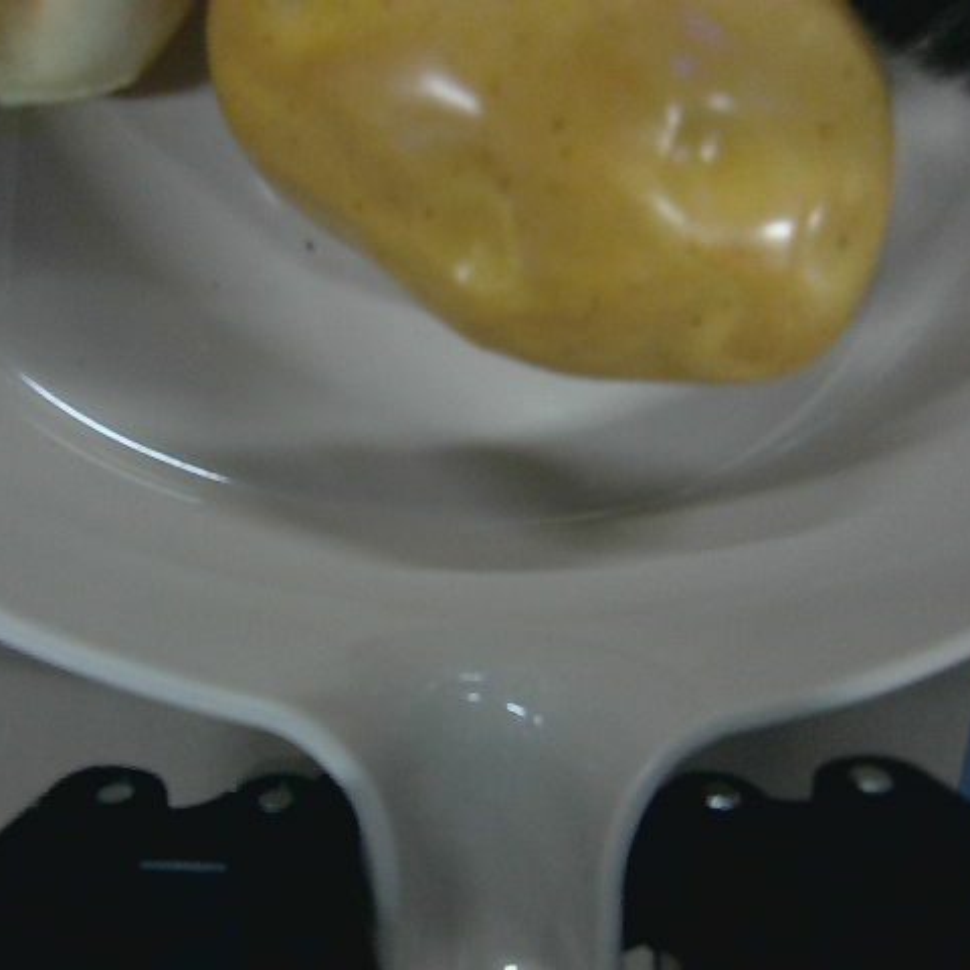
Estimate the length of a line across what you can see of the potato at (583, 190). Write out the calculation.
Physical size ≈ 8.3 cm
Endpoints: (281, 190), (892, 190)
Apparent size = 892 - 281 = 611 px
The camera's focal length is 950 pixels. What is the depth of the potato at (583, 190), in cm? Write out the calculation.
Distance from the camera = focal length · physical size / apparent size = 950 · 8.3 / 611 = 12.9 cm
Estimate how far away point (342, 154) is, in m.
0.126
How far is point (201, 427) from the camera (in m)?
0.161
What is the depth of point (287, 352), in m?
0.162
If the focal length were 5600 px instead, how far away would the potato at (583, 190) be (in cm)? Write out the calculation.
Distance from the camera = focal length · physical size / apparent size = 5600 · 8.3 / 611 = 76.1 cm
